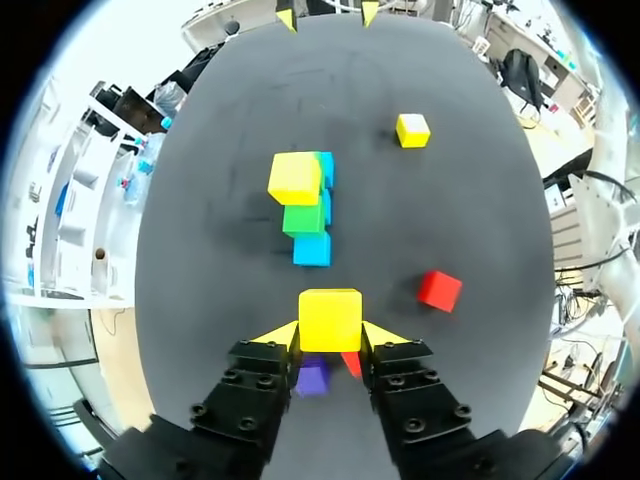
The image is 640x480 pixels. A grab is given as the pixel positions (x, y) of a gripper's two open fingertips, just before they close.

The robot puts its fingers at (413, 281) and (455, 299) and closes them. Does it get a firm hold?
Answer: Yes

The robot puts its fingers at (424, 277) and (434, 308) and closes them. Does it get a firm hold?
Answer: No

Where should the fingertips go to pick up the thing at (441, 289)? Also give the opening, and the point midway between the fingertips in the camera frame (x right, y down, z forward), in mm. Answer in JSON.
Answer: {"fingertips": [[409, 280], [460, 296]], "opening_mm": 61, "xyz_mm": [107, 44, 190]}

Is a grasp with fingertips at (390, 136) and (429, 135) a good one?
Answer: Yes

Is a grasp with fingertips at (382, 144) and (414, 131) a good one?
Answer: No

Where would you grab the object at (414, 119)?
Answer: [[382, 134], [435, 133]]

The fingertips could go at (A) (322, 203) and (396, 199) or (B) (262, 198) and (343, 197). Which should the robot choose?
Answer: B

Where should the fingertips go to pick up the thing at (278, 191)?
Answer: [[269, 215], [333, 210]]

